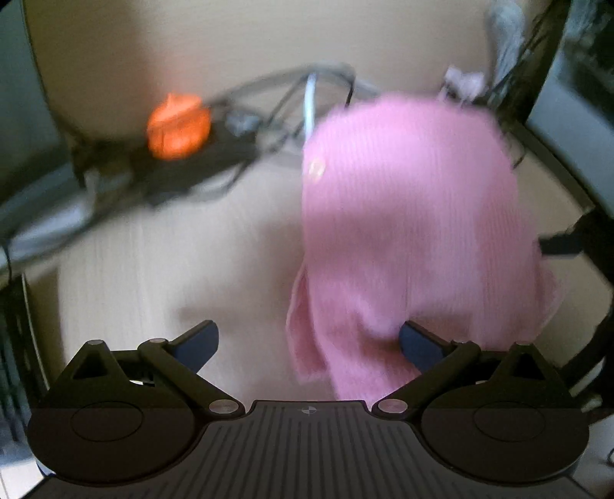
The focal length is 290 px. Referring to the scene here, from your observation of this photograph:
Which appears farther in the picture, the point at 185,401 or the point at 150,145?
the point at 150,145

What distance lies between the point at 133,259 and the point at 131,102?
0.15 meters

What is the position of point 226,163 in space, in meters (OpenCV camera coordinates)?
(-0.071, -0.081, 0.235)

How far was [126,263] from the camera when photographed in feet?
0.64

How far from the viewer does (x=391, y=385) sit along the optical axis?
0.13 meters

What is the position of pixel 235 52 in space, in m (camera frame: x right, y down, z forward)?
(-0.067, -0.185, 0.207)

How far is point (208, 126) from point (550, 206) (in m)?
0.38

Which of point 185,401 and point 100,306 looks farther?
point 100,306

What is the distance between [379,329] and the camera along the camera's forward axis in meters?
0.14

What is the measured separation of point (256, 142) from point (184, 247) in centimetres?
11.7

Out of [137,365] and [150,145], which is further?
[150,145]

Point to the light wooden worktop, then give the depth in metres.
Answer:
(161, 269), 0.193 metres

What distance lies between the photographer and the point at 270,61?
0.23 m

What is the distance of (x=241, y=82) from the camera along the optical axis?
0.23 m

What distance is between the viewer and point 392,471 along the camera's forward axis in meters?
0.04

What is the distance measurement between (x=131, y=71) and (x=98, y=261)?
0.17 m

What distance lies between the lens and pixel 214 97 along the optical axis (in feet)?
0.77

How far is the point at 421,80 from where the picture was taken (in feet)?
0.98

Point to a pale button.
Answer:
(317, 168)
